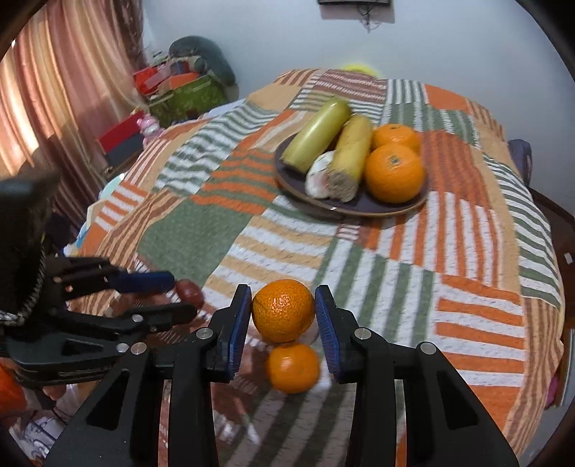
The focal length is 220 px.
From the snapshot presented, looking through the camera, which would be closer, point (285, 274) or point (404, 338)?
point (404, 338)

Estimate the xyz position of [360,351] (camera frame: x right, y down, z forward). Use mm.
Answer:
(29, 41, 70)

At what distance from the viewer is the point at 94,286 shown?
127 millimetres

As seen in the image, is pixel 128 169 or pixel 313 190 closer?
pixel 313 190

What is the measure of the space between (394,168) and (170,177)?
32.5 centimetres

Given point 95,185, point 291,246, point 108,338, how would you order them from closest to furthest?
point 108,338
point 291,246
point 95,185

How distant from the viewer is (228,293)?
6.94 inches

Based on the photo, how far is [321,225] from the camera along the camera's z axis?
212 mm

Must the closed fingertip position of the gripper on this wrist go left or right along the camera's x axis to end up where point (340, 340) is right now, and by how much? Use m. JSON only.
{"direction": "right", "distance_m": 0.021}

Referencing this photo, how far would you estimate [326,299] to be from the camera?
0.103 metres

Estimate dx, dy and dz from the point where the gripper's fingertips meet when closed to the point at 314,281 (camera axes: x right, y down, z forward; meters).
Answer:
(0.025, -0.003, 0.042)

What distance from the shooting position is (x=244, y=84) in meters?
1.335

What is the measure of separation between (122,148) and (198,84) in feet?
2.548

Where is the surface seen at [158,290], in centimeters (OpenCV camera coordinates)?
(-10.6, 4.5, 16.8)

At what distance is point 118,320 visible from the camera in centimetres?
10.0

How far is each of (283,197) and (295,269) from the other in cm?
9.4

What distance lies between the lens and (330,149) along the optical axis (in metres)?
0.244

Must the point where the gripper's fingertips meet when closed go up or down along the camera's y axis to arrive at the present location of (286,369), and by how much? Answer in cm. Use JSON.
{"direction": "down", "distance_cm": 4.0}

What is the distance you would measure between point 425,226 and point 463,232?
0.049m

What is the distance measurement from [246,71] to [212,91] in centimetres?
28.6

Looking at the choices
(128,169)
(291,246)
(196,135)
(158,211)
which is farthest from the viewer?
(128,169)

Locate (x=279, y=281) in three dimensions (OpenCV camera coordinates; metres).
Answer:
(-0.001, 0.024, 0.121)

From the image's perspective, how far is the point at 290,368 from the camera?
0.372 ft

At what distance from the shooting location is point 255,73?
123.5 centimetres

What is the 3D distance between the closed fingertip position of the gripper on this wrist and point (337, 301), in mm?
53

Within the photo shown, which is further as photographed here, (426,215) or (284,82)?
(284,82)

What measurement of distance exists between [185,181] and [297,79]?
419mm
